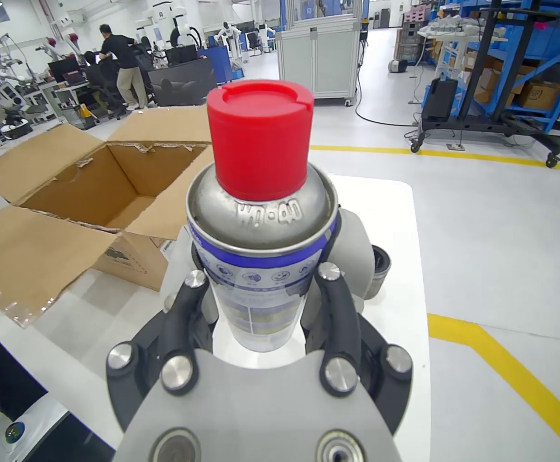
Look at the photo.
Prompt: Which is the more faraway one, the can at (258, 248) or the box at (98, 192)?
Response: the box

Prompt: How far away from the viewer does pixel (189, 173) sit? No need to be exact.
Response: ~320 millimetres

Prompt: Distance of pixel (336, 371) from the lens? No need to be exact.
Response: ~57 millimetres

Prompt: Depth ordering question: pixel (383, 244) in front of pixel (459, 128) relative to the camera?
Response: yes

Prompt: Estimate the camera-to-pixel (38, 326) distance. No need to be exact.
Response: ~330 millimetres

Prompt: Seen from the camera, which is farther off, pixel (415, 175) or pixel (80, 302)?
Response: pixel (415, 175)

